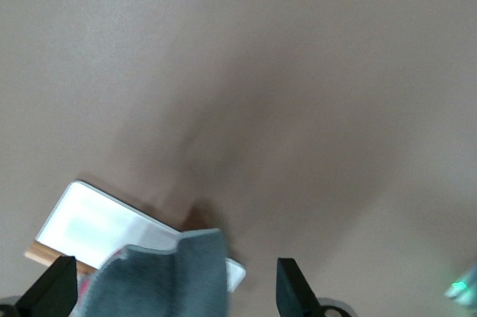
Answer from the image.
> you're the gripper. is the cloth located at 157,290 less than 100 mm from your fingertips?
No
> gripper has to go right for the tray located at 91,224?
No
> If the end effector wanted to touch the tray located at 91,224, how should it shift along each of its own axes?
Left: 116 mm; down: 61 mm; forward: 226 mm
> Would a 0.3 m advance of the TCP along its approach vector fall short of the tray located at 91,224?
No
